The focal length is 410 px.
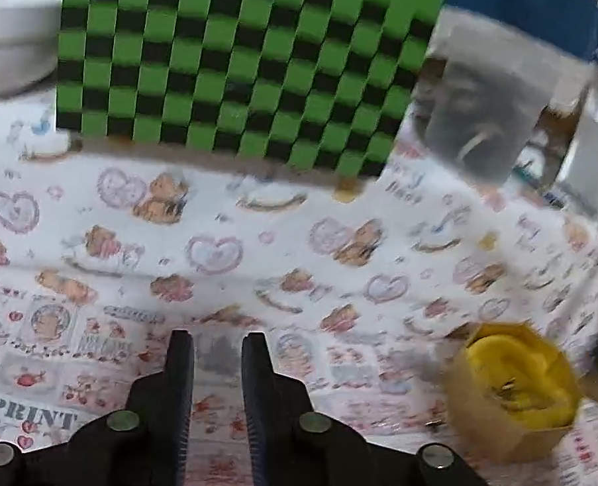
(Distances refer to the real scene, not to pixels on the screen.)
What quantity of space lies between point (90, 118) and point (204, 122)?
55 millimetres

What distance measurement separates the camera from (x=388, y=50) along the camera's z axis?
0.175 metres

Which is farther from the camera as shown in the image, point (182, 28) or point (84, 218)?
point (84, 218)

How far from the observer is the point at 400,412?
0.269m

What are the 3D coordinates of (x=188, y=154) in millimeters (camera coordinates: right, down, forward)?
(-59, -48, 210)

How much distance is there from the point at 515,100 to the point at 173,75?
0.230 m

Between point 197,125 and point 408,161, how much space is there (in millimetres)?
144

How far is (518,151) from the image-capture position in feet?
0.918

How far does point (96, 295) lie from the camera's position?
0.846ft

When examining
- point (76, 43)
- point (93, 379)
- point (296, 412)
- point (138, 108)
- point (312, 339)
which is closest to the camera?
point (296, 412)

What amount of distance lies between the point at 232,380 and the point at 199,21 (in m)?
0.208

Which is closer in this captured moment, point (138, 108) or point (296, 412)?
point (296, 412)

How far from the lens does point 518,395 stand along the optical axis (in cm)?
28.3

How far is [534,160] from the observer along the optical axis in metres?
0.387

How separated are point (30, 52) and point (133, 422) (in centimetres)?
19.6

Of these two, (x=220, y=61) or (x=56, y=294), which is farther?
(x=56, y=294)

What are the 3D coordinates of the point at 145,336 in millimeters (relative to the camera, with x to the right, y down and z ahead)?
(-100, 63, 252)

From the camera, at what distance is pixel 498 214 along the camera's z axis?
277 millimetres

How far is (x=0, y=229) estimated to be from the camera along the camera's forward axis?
0.208 metres

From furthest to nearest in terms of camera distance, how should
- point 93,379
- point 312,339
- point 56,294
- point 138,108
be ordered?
point 312,339 → point 56,294 → point 93,379 → point 138,108

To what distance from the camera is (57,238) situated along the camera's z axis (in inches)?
8.69

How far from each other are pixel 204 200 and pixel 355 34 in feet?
0.410

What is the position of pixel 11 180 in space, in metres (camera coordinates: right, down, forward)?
(-0.165, -0.037, 0.192)
